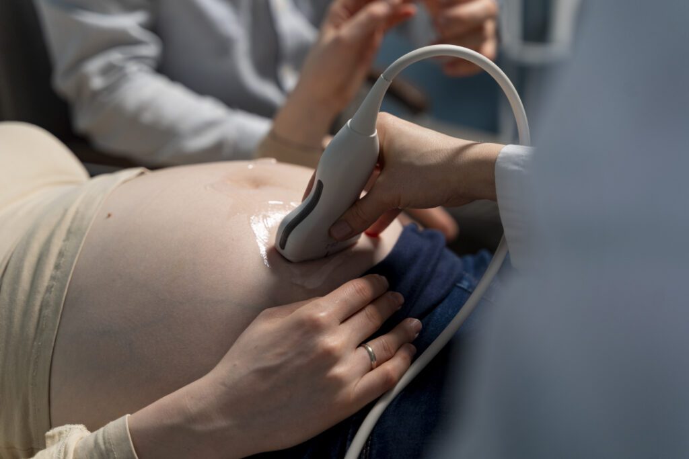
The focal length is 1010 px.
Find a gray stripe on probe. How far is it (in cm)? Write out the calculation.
Pixel: (302, 214)
Edge pixels: (280, 247), (322, 182)
Span in the image = sqrt((322 - 280)^2 + (247 - 182)^2) = 77 px
Physical span ≈ 5.3 cm
Distance = focal length * physical span / span in the image = 1010 * 5.3 / 77 = 69.5 cm
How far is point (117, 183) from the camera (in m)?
0.814
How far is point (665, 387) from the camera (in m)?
0.485
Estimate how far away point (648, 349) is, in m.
0.487
